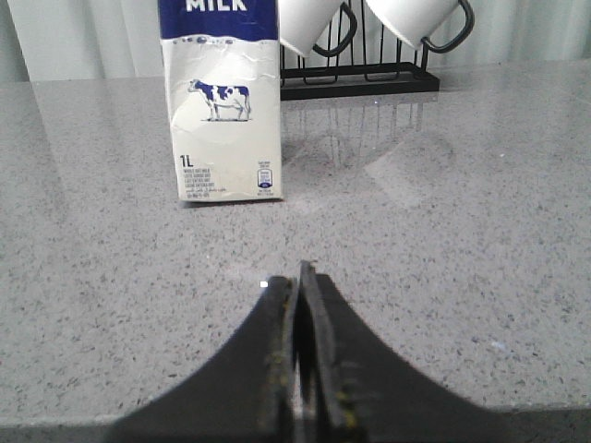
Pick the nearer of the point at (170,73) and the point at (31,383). The nearer one is the point at (31,383).
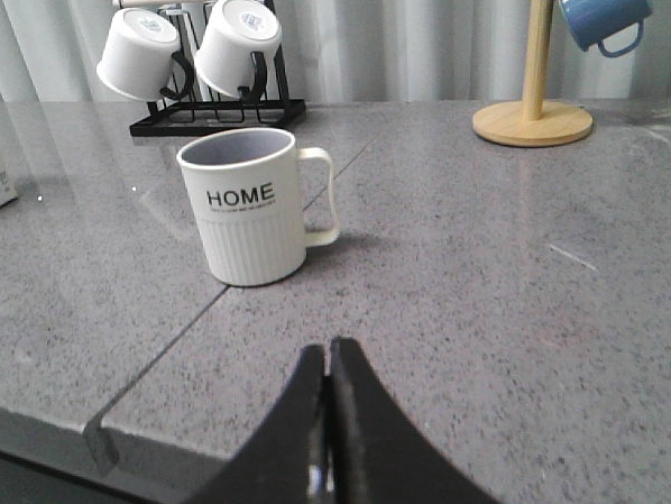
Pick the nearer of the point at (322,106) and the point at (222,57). The nearer one is the point at (222,57).
